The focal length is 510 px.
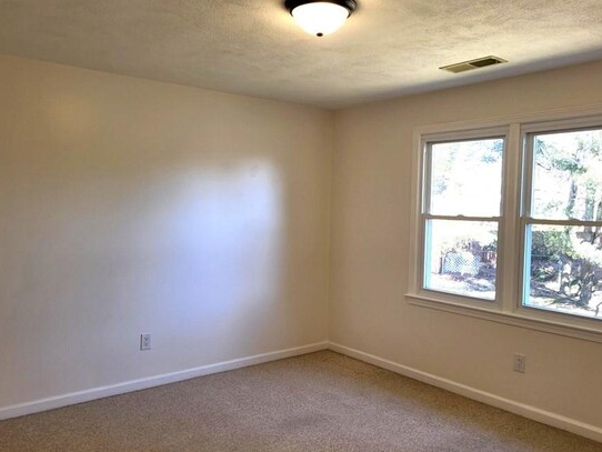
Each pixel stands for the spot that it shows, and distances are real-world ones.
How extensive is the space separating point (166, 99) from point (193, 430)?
2.37m

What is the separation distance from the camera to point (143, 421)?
10.7 ft

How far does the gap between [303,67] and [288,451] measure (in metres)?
2.41

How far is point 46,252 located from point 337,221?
2.54 meters

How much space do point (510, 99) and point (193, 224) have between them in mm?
2530

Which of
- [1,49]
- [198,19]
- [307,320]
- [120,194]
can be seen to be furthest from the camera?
[307,320]

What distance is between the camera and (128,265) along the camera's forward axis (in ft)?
12.3

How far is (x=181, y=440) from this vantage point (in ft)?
9.92

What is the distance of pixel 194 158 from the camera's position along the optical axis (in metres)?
4.05

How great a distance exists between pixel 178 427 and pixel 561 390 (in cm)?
247

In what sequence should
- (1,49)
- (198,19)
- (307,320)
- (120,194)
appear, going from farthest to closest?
(307,320) → (120,194) → (1,49) → (198,19)

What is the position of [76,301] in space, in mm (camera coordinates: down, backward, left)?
(523, -3533, 1557)

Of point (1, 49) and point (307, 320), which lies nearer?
point (1, 49)

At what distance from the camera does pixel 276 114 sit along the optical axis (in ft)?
14.9

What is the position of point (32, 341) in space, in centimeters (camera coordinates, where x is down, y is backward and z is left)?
(76, -338, 178)

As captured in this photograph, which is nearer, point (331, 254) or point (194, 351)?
point (194, 351)

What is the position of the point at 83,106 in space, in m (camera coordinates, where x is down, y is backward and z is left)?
(-0.82, -3.52, 1.49)

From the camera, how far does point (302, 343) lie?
190 inches

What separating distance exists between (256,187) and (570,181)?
242 centimetres

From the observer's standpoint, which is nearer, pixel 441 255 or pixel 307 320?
pixel 441 255

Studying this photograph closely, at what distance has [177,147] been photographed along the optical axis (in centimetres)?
395

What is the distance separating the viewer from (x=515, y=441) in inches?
122

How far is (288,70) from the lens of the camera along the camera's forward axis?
350 centimetres
